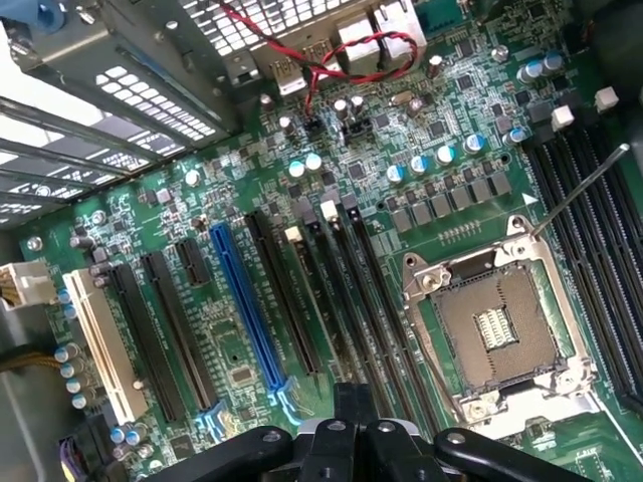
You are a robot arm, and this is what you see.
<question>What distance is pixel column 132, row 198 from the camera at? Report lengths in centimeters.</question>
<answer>21.9 cm</answer>
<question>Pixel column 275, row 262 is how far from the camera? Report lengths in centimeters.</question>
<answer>20.3 cm</answer>
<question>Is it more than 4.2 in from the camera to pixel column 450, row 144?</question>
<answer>yes</answer>
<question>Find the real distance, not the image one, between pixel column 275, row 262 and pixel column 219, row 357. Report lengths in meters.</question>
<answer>0.065 m</answer>
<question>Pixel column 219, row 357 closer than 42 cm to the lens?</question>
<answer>yes</answer>
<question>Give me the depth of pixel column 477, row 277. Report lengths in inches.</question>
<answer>7.9 in</answer>
